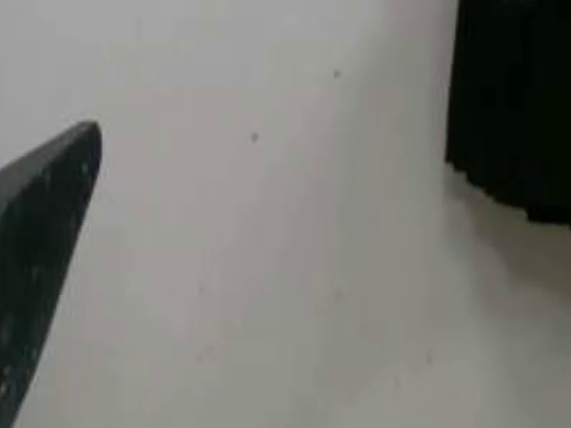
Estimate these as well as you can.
**The surface at (428,366) is how far from the camera?
[A] 21.9in [B] 13.0in [C] 4.6in [D] 7.7in**
A

**what is distance between the surface at (281,172) and the surface at (359,172)
[A] 2.3in [B] 1.3in**
A

**Find the distance between the surface at (242,383) and the surface at (524,349).
[A] 8.7in [B] 5.6in**
A

**Is the surface at (524,349) in excess of 50in from the lens?
[A] No [B] Yes**
A

**Depth estimate for the surface at (359,172), please.
[A] 10.8in [B] 20.5in [C] 5.7in [D] 38.9in**
B

**Along the viewing direction, how far away is the surface at (281,172)?
[A] 4.3in [B] 20.6in [C] 2.0in [D] 9.4in**
B

**The surface at (428,366) to the surface at (489,269), how far?
[A] 2.9in [B] 5.9in [C] 1.5in**
A

**What distance is the surface at (135,305) from the camera at?
[A] 75.4in [B] 21.6in [C] 32.8in [D] 49.7in**
B

